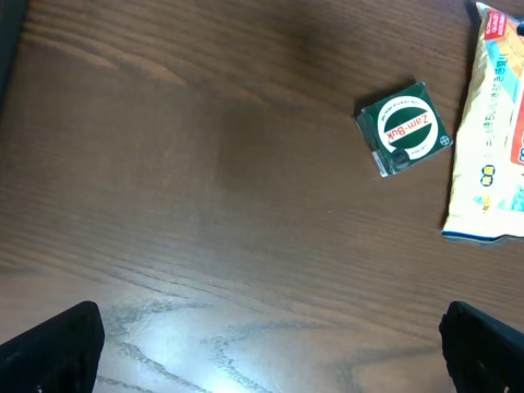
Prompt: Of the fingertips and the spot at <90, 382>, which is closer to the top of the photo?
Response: The fingertips.

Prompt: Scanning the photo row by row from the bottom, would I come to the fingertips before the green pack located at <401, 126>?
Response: Yes.

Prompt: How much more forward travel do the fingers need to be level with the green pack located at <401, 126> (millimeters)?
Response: ~230 mm.

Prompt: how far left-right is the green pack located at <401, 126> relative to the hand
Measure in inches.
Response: 4.5 in to the right.

